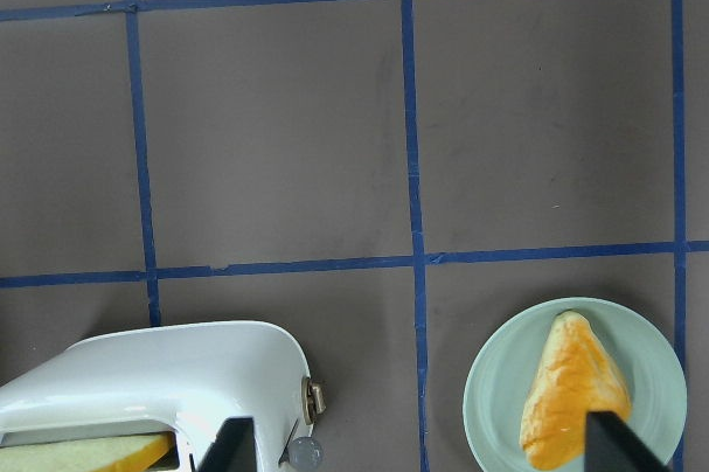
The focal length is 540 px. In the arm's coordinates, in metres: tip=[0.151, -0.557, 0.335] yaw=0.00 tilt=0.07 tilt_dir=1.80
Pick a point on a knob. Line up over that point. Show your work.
Knob: pixel (306, 453)
Spot straight below the gripper: (396, 281)
Offset right in the picture ≈ -0.065 m
Offset up in the picture ≈ -0.099 m
Picture right, in the arm's axes = (cos(yaw), sin(yaw)) = (cos(0.00), sin(0.00)) = (1.000, 0.000)
Picture up, in the arm's axes = (-sin(yaw), cos(yaw)) = (0.000, 1.000)
Move = offset right · picture right + offset up · picture up = -0.065 · (1.000, 0.000) + (-0.099) · (0.000, 1.000) = (-0.065, -0.099) m
Goal = tip + move = (0.151, -0.557) + (-0.065, -0.099) = (0.086, -0.656) m
Length of the move = √((-0.065)² + (-0.099)²) = 0.118 m
Lined up to begin with (within 0.02 m)? 0.118 ≥ 0.02, so no
